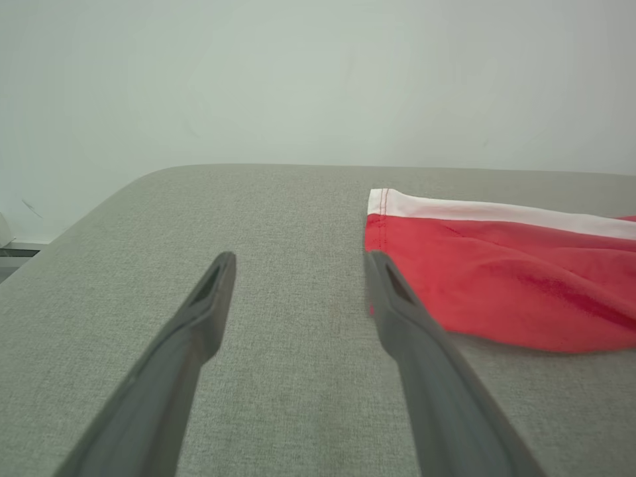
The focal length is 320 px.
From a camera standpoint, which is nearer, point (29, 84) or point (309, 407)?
point (309, 407)

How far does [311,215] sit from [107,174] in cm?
60.9

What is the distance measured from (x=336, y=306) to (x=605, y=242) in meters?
0.218

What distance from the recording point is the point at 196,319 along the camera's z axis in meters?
0.077

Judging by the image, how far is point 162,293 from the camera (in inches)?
9.95

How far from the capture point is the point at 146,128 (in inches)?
25.55

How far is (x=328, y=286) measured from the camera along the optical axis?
25.7 centimetres

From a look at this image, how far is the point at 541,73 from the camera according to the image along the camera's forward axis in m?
0.581

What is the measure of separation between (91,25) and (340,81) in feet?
1.557

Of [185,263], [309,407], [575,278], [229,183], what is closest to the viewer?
[309,407]

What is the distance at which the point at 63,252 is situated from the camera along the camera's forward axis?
31.6 centimetres

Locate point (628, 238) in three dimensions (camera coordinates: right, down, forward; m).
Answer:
(0.244, 0.000, 0.255)

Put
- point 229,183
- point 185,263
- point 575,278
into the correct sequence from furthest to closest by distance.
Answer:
point 229,183
point 185,263
point 575,278

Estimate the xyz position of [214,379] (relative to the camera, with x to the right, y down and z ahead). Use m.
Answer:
(-0.067, 0.091, 0.196)

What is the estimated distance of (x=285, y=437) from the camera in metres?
0.173

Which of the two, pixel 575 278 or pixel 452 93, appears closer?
pixel 575 278

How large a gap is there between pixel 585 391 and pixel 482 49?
0.575 metres

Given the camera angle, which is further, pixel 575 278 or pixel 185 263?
pixel 185 263

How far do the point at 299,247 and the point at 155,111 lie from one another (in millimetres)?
532

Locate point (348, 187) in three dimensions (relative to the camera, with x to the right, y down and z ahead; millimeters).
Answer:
(37, -64, 407)

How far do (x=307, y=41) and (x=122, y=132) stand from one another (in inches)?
16.73

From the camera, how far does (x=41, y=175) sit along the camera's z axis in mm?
708

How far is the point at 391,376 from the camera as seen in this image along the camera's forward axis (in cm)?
20.0
